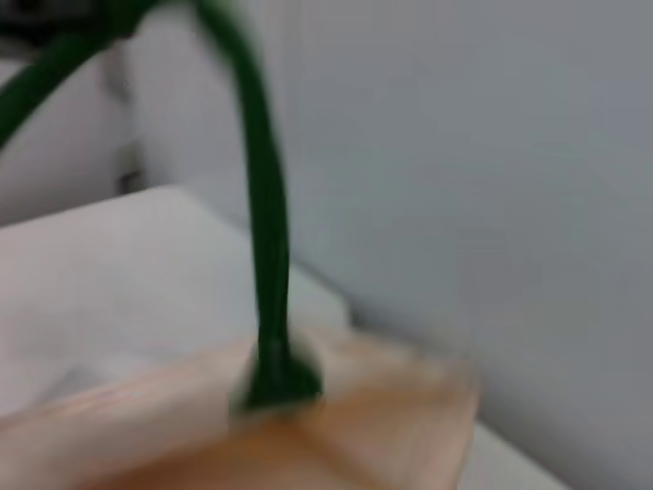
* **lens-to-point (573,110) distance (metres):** 0.339
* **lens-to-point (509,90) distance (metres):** 0.368
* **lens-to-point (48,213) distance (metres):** 0.849
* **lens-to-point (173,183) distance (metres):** 0.833
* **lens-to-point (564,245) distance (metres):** 0.376
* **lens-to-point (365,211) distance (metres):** 0.520
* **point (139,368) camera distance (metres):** 0.501
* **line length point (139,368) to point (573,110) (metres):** 0.372
